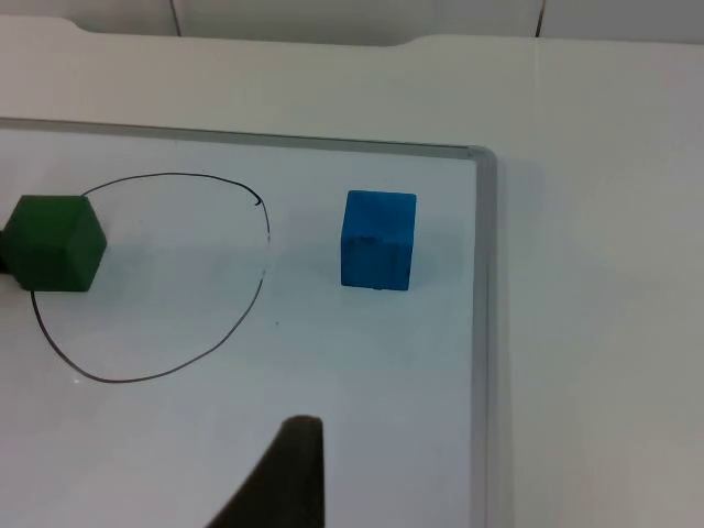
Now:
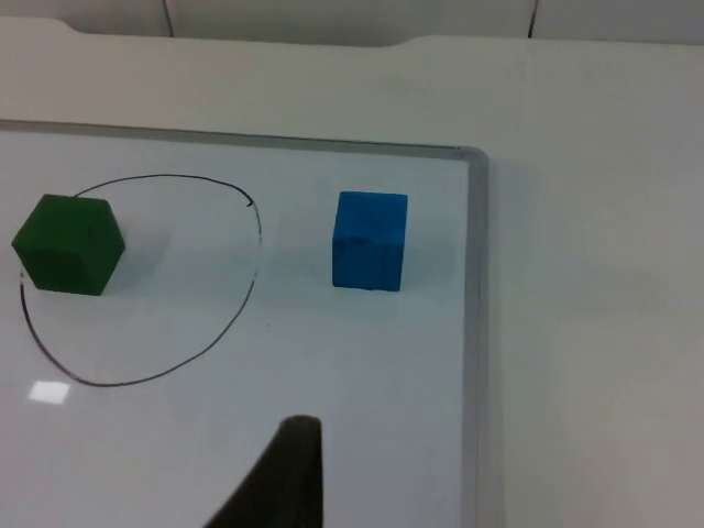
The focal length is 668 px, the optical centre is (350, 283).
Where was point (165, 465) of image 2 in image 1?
[174, 464]
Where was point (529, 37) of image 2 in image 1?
[536, 37]
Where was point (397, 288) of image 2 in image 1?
[406, 288]
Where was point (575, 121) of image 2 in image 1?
[583, 121]
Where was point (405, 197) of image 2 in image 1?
[413, 196]
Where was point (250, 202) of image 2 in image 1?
[258, 201]
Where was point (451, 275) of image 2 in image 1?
[460, 274]
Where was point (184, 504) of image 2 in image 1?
[193, 502]
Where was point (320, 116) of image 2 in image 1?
[327, 114]
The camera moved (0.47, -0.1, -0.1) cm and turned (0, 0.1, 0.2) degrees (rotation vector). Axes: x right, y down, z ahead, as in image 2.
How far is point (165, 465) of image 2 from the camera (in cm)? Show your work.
In image 1: (174, 464)
Lens distortion: small
With the camera's turn undone = (174, 464) rotated by (0, -0.1, -0.2) degrees = (173, 465)
Disparity in x = 173 - 165 = 8 px, too small to triangulate
Depth by eye ≈ 39.8 cm
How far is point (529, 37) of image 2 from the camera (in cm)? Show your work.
In image 1: (536, 37)
Lens distortion: small
With the camera's turn undone = (536, 37) rotated by (0, -0.1, -0.2) degrees = (534, 36)
Disparity in x = 534 - 529 = 5 px, too small to triangulate
Depth by eye ≈ 72.7 cm
